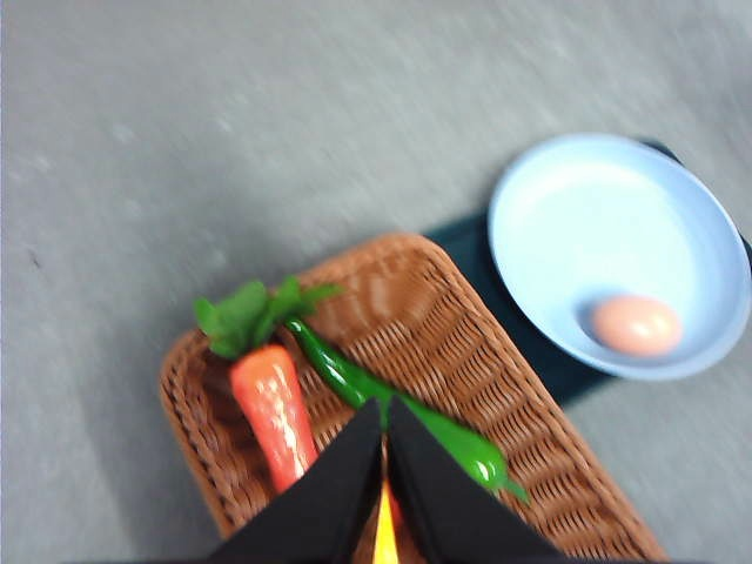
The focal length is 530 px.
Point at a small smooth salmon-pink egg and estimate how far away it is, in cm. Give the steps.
Pixel: (638, 326)
Opposite edges: (592, 318), (682, 333)
Span in pixels = sqrt((682 - 592)**2 + (333 - 318)**2) = 91 px
Physical span ~ 6.3 cm
Distance from the camera = focal length * physical span / span in pixels = 530 * 6.3 / 91 = 36.7 cm
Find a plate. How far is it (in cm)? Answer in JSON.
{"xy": [596, 217], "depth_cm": 45.9}
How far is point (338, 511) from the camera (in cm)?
7.8
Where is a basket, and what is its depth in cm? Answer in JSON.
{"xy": [408, 317], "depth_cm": 39.0}
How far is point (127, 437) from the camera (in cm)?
35.5
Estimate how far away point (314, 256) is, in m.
0.422
